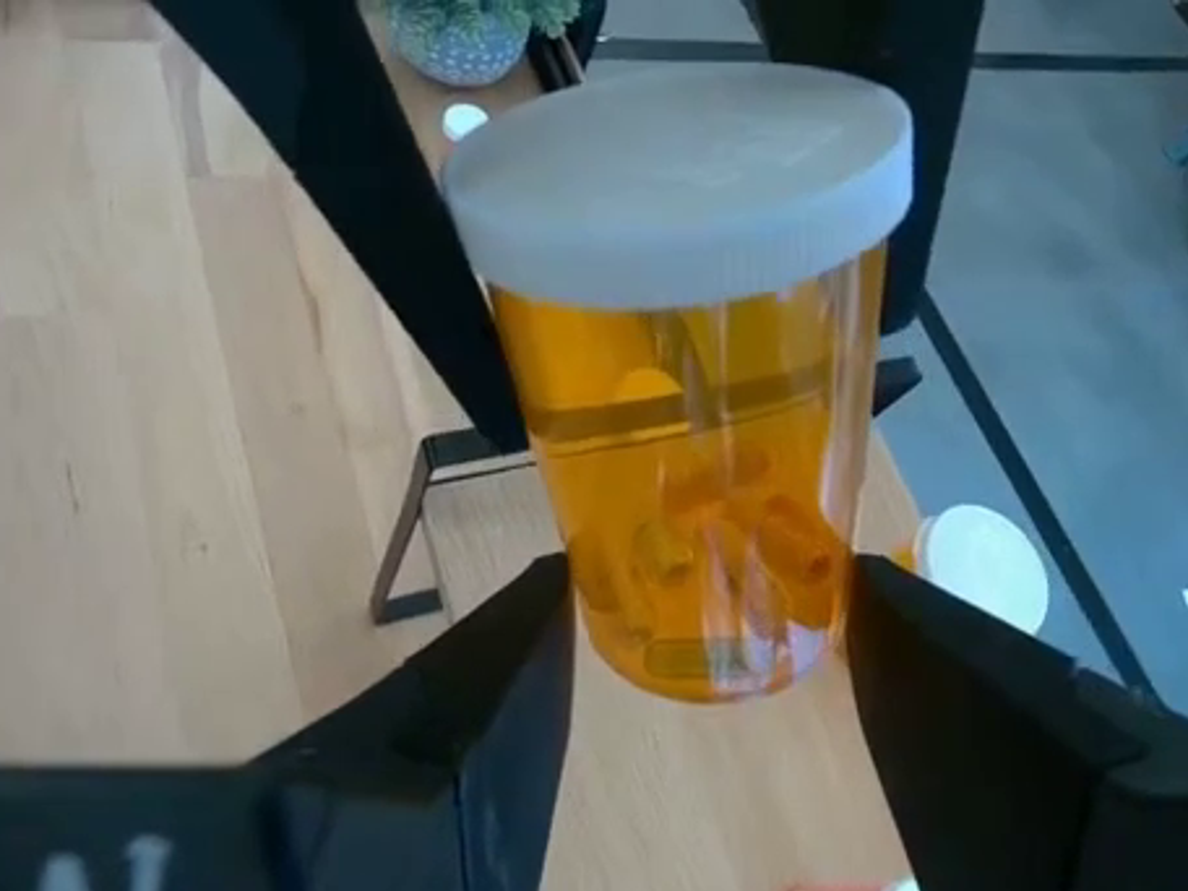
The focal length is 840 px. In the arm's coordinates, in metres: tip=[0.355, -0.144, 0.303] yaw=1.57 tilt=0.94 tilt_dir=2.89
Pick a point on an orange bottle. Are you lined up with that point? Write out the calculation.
Orange bottle: at (694, 446)
Going straight down, the gripper lands at: (706, 609)
Error right in the image ≈ -0.014 m
Error up in the image ≈ 0.004 m
Image right, in the arm's axes = (cos(yaw), sin(yaw)) = (cos(1.57), sin(1.57)) = (0.001, 1.000)
Image up, in the arm's axes = (-sin(yaw), cos(yaw)) = (-1.000, 0.001)
Move = error right · image right + error up · image up = -0.014 · (0.001, 1.000) + 0.004 · (-1.000, 0.001) = (-0.004, -0.014) m
Target = tip + move = (0.355, -0.144) + (-0.004, -0.014) = (0.351, -0.158) m
Distance to move = √((-0.004)² + (-0.014)²) = 0.015 m
Lined up (within 0.02 m)? 0.015 < 0.02, so yes
